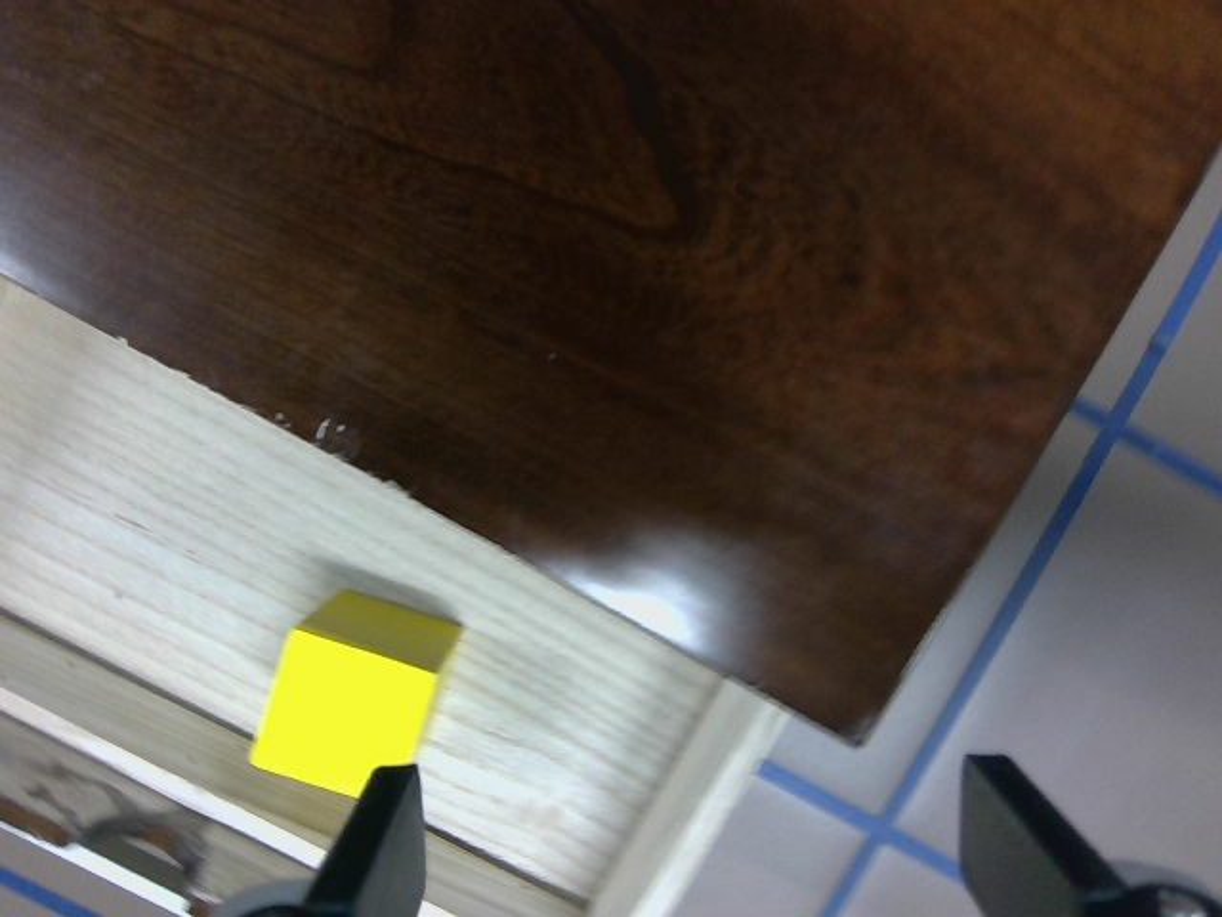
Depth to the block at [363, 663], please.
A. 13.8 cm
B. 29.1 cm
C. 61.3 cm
B. 29.1 cm
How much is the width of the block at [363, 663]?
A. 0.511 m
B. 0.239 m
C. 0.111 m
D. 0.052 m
D. 0.052 m
